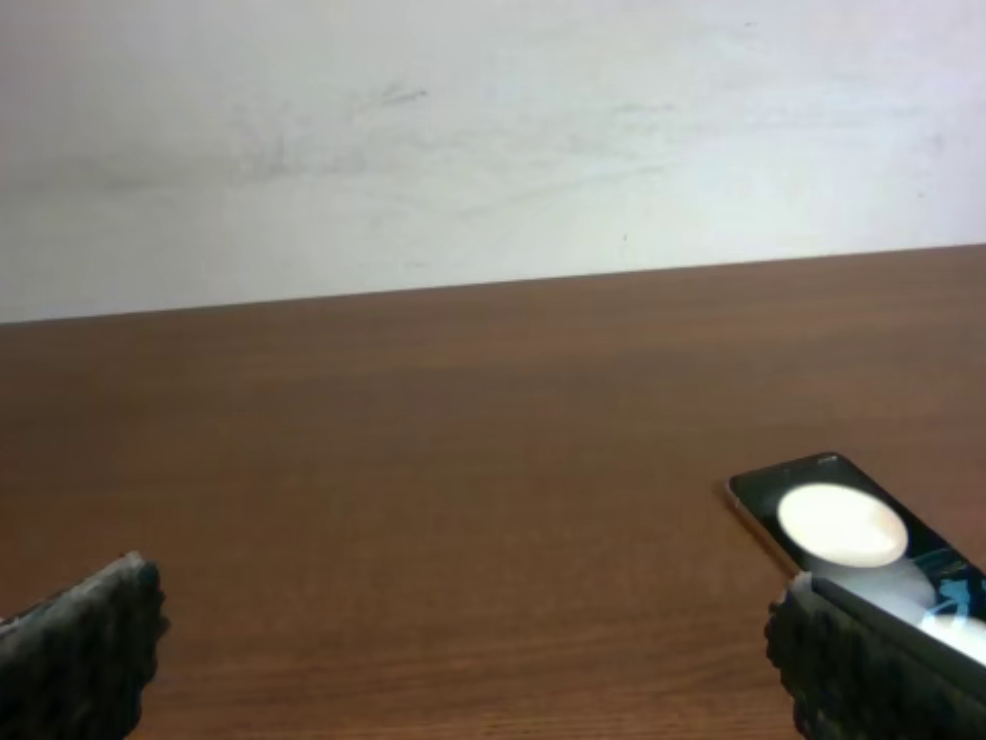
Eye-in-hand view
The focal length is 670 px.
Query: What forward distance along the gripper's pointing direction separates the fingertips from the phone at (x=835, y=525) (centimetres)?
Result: 18.6
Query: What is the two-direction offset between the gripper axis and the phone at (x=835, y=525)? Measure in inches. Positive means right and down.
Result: (6.8, 5.4)
